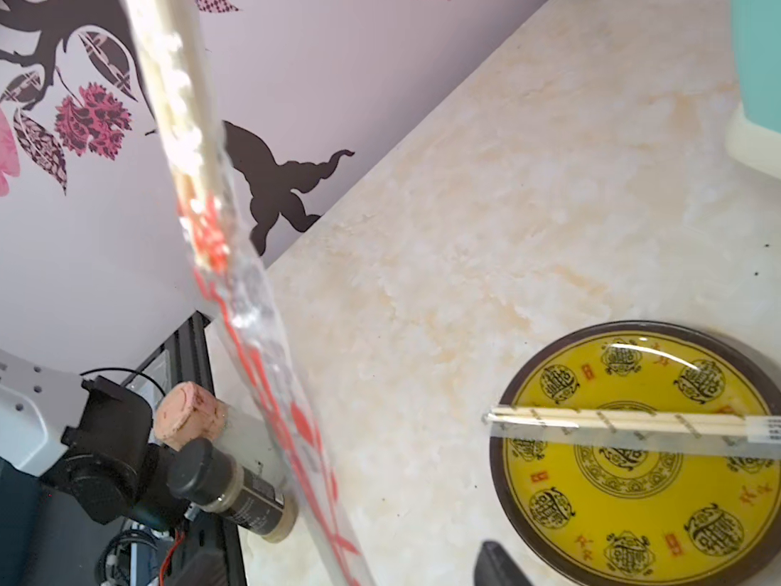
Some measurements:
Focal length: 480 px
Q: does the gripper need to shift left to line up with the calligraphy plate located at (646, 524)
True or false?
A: False.
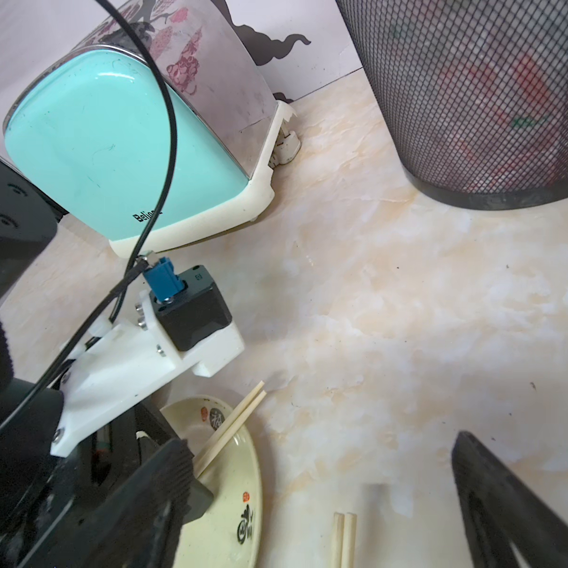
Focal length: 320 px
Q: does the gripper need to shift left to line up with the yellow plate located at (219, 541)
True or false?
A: True.
